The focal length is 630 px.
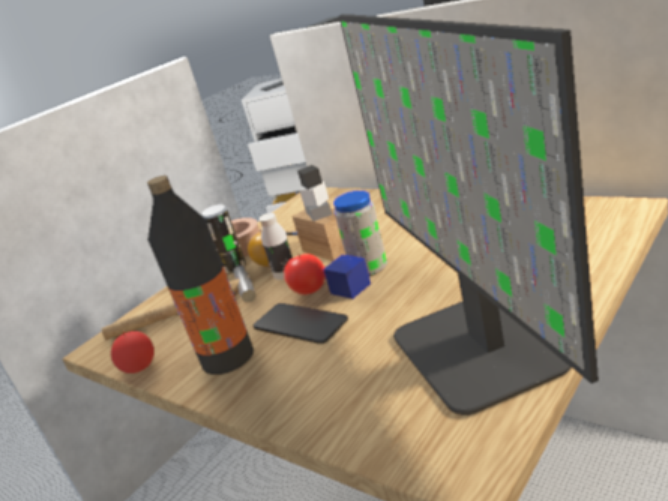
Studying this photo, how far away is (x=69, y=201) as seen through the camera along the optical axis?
1.45 metres

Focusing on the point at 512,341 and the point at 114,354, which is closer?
the point at 512,341

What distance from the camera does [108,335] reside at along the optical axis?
1141 mm

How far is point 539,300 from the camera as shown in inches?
24.43

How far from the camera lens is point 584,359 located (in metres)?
0.58

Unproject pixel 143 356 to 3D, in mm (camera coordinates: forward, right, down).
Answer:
(1002, -306, 170)

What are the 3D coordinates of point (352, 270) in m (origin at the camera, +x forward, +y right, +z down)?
(1.054, 0.030, 0.034)

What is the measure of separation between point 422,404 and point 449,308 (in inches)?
7.90

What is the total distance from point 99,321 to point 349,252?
757 millimetres

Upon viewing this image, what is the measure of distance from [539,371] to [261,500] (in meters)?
0.97

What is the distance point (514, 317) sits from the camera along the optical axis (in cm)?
69.4

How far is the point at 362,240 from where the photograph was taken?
108.6 cm

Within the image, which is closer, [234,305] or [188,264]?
[188,264]

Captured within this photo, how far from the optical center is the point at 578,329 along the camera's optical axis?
56.8 centimetres

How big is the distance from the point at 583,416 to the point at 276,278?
83.4cm

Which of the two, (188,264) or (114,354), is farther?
(114,354)

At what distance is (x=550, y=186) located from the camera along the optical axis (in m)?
0.53
